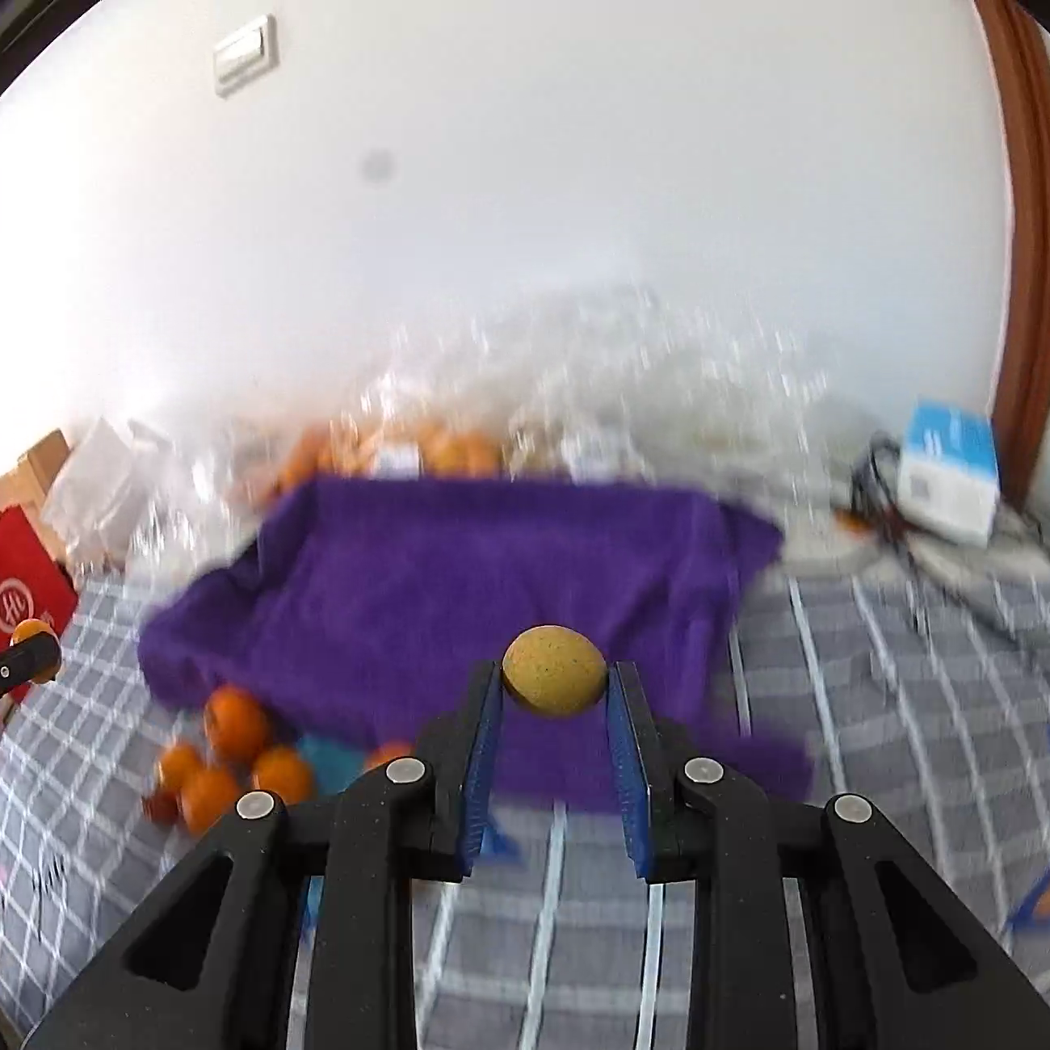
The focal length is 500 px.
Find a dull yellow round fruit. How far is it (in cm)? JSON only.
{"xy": [555, 672], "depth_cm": 11.1}
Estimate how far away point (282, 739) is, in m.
0.232
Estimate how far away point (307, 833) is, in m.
0.063
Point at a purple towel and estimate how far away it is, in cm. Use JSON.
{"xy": [363, 606], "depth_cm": 30.9}
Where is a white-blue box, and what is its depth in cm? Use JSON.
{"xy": [950, 493], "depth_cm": 29.0}
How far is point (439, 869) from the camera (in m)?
0.062
